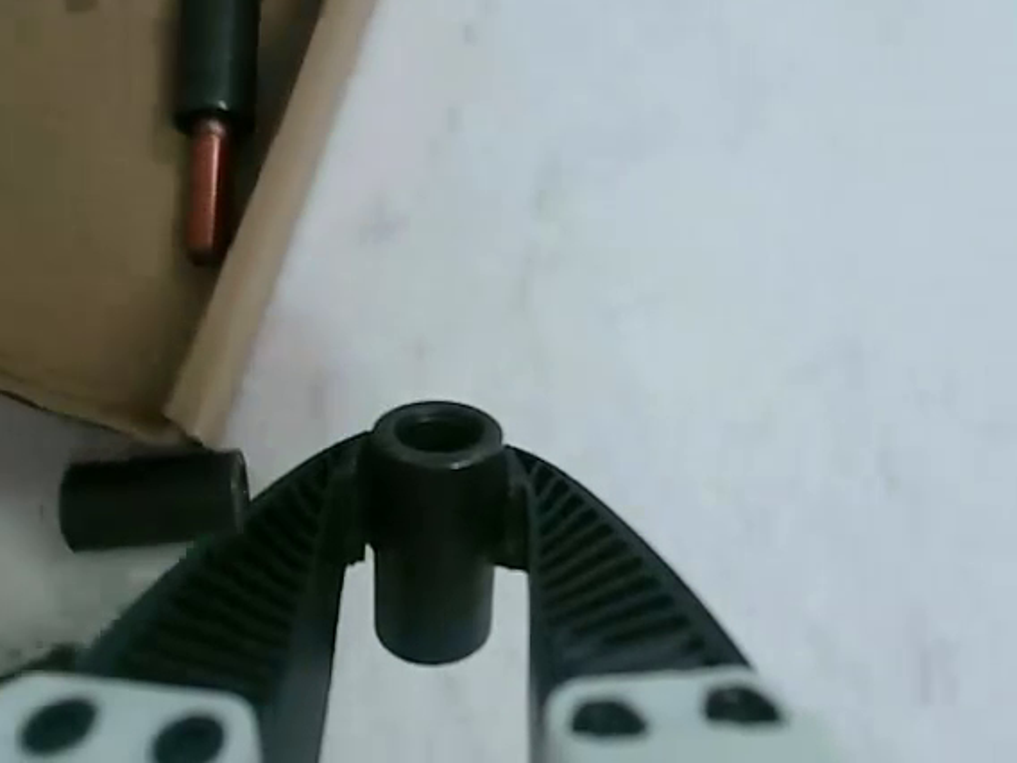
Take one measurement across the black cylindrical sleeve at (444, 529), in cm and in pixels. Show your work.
Real size: about 4.1 cm
Endpoints: (444, 402), (444, 663)
Apparent size = 663 - 402 = 261 px
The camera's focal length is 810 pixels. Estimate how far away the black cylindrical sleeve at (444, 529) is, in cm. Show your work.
Distance from the camera = focal length * real size / apparent size = 810 * 4.1 / 261 = 12.7 cm
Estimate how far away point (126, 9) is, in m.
0.19
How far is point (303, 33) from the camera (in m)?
0.20
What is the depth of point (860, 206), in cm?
20.5
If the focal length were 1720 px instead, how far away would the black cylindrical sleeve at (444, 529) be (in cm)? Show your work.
Distance from the camera = focal length * real size / apparent size = 1720 * 4.1 / 261 = 27.0 cm
